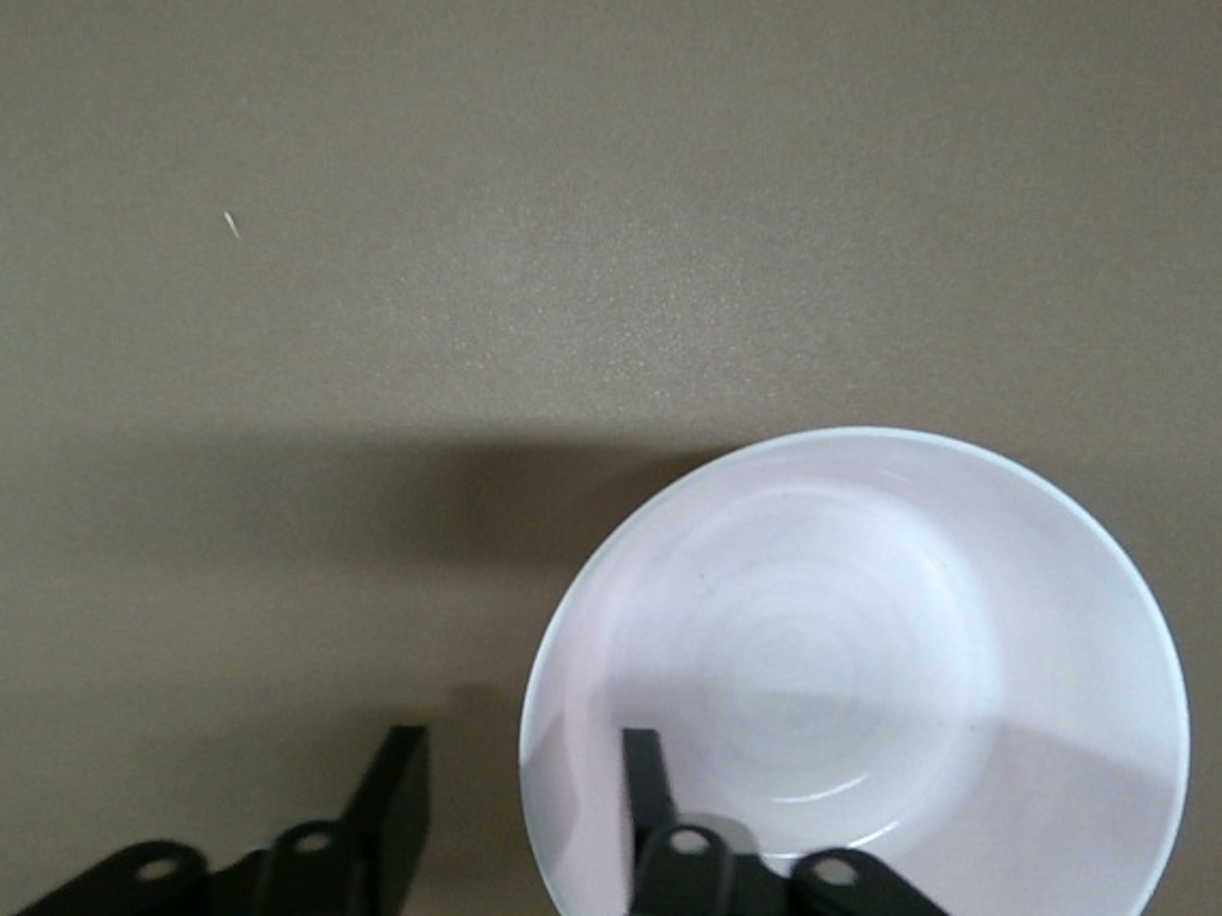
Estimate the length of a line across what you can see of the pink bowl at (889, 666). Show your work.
Actual size ≈ 11.9 cm
Edges: (527, 692), (1184, 699)
Size in pixels = √((1184 − 527)² + (699 − 692)²) = 657 px
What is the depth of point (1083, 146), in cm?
17.3
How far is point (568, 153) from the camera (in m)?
0.173
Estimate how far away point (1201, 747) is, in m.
0.188
